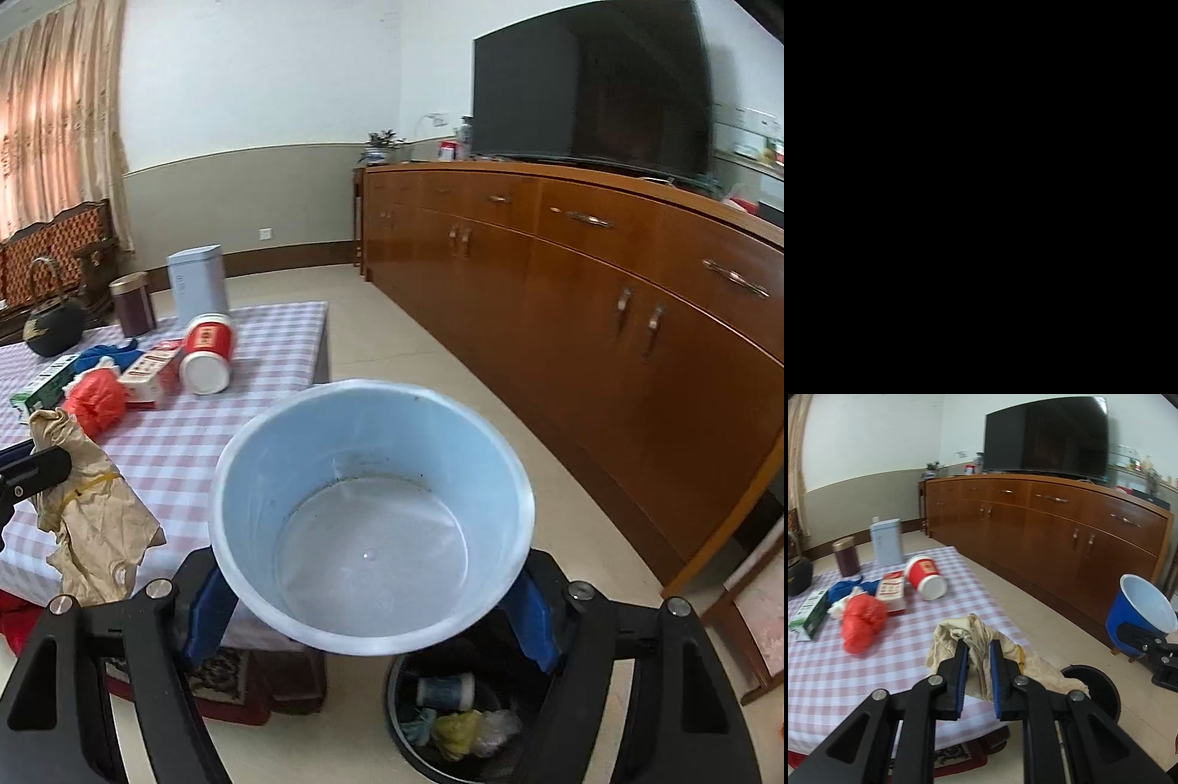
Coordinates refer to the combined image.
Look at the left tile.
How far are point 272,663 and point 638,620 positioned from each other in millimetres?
417

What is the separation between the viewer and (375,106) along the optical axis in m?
2.15

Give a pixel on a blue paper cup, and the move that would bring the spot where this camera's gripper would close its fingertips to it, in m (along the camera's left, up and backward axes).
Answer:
[370,512], offset (0.000, 0.004, 0.008)

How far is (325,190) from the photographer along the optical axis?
2.39m

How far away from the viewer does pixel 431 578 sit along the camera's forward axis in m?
0.10

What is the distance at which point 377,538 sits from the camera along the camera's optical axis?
0.11 m

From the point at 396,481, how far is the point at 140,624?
0.306 feet

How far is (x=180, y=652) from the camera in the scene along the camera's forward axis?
5.4 centimetres

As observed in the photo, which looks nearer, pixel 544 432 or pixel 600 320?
pixel 600 320

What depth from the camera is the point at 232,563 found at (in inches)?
2.85

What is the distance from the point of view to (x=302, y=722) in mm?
394

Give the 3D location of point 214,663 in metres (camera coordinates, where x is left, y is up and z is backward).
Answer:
(0.258, -0.398, -0.390)

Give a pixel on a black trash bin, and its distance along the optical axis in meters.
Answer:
[456, 718], 0.386 meters

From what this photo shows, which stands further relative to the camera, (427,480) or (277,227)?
(277,227)

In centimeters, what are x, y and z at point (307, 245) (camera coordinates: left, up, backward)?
(62.0, 111.2, -258.3)

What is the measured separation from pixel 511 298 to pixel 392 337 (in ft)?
2.18

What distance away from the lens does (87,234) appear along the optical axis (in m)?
1.73

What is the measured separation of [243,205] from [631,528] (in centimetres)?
278.6

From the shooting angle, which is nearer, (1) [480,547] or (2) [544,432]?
(1) [480,547]
